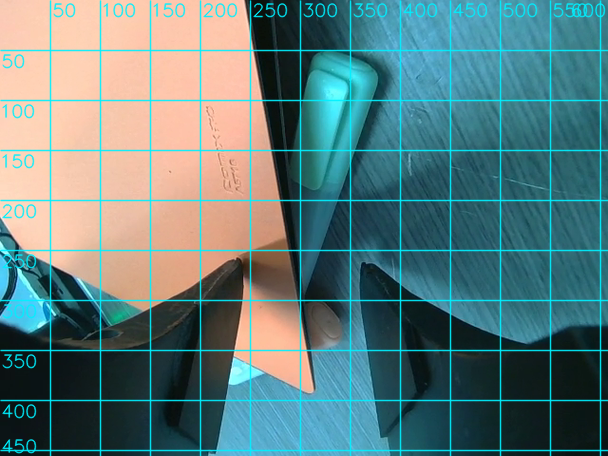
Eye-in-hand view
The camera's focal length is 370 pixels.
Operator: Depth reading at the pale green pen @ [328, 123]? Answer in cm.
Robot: ~12.3 cm
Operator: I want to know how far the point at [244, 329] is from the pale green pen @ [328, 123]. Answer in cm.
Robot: ~10.5 cm
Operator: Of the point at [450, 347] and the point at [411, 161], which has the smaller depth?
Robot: the point at [450, 347]
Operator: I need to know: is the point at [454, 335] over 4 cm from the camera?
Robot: yes
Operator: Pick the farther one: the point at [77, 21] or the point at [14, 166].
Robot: the point at [14, 166]
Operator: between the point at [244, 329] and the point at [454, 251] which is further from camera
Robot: the point at [244, 329]
